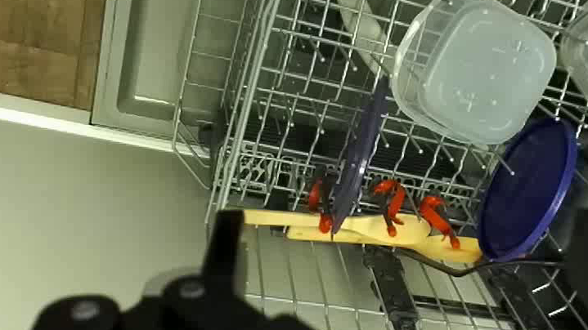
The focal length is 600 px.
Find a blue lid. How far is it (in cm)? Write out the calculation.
Position in the image: (522, 194)
Edge pixels: (490, 258), (562, 121)
Size in pixels = sqrt((562 - 490)^2 + (258 - 121)^2) = 155 px
Real size ≈ 17.9 cm
Distance = focal length * real size / size in pixels = 600 * 17.9 / 155 = 69.3 cm
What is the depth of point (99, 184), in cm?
105.4
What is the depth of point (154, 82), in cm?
107.8
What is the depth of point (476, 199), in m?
0.827
